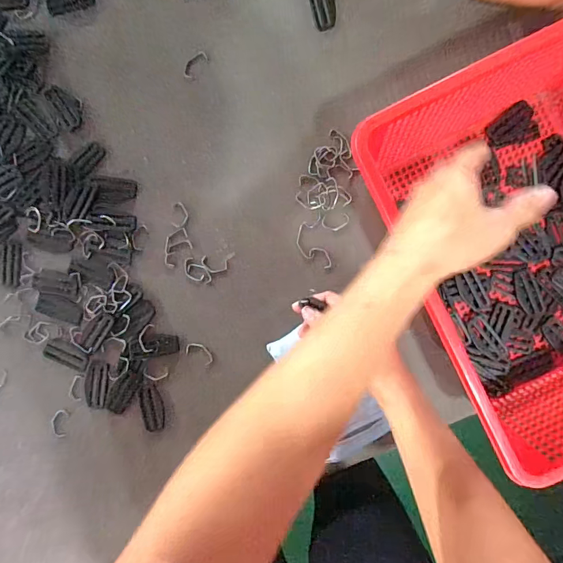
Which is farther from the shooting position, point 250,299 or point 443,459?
point 250,299

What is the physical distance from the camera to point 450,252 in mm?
220

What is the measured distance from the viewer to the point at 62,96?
49.1 centimetres

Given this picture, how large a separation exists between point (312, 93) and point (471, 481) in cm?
43.6

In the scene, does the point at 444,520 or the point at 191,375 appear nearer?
the point at 444,520

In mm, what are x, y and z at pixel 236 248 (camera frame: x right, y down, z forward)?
(-57, -41, 484)

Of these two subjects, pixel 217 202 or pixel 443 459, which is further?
pixel 217 202

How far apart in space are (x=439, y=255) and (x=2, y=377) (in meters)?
0.538

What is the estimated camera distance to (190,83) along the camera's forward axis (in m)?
0.483

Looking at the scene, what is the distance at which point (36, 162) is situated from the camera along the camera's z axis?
1.565 feet

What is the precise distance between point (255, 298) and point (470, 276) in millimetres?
265

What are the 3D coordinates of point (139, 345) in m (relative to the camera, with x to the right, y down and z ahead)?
(-0.177, 0.080, 0.482)

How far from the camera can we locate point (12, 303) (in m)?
0.489

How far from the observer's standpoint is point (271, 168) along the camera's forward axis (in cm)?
48.1

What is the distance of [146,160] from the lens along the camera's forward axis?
483 mm

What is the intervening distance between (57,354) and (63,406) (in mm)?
67

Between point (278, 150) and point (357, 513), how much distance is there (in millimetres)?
479

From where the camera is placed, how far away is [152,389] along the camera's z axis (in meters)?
0.486

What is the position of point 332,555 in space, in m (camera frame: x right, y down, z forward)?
(0.063, 0.339, 0.477)

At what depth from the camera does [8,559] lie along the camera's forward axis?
497 mm

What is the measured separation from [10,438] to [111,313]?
0.667 ft
